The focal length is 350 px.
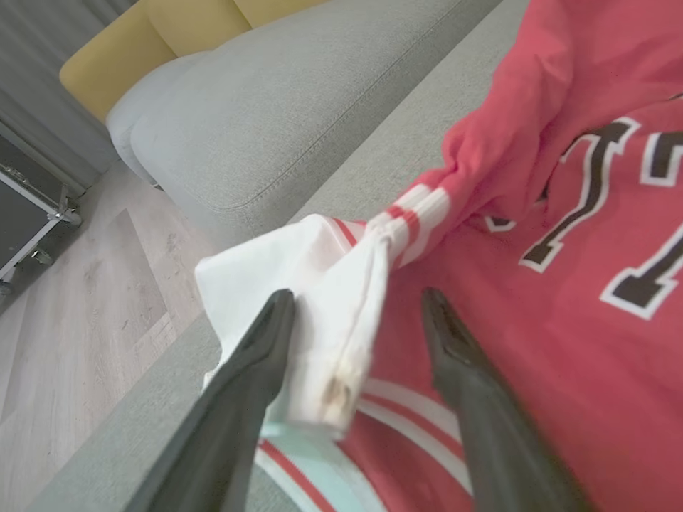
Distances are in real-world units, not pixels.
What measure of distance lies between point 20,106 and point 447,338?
348.2cm

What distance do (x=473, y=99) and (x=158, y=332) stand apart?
39.48 inches

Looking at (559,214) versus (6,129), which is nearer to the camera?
(559,214)

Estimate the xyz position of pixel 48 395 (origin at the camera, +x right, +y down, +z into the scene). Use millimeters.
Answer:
(-921, 436, 1070)

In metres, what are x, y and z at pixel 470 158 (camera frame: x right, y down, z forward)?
(0.038, -0.029, 0.103)

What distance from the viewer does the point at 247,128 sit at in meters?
0.471

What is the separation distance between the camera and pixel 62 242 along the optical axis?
84.49 inches

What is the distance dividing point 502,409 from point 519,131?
0.088m

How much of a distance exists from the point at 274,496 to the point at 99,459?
142 mm

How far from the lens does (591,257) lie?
4.12 inches

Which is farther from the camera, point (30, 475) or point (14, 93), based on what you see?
point (14, 93)

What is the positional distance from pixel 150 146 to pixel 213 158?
0.453 m

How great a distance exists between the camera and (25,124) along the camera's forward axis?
252.3 cm

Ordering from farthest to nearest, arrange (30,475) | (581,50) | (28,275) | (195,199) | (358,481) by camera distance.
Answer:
(28,275)
(30,475)
(195,199)
(581,50)
(358,481)

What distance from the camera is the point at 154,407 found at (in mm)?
198

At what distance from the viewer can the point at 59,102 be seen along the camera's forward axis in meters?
2.586

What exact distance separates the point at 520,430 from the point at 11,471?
1402mm

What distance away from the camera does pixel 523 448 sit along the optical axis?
0.191ft

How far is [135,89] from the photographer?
184.3 cm

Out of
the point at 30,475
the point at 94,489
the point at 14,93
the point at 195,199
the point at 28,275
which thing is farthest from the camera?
the point at 14,93

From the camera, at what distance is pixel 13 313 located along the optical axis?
1.797 metres

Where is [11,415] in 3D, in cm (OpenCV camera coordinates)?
(-109.5, 52.9, 111.6)

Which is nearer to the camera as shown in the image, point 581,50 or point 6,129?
point 581,50
